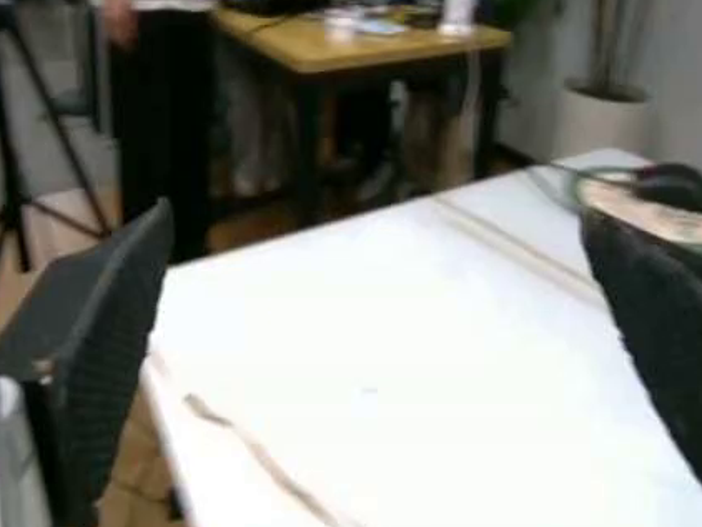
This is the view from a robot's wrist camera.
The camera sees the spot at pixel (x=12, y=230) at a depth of 110.8 centimeters.
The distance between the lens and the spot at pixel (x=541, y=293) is 56.8 centimeters.
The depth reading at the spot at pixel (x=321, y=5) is 194.6 centimeters.
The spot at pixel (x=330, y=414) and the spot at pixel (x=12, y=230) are 99.6 centimeters apart.
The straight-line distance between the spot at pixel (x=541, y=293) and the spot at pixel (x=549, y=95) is 263.3 centimeters.
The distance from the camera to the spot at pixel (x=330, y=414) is 42.3 centimeters.
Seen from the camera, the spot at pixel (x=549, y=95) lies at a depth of 294.7 centimeters.
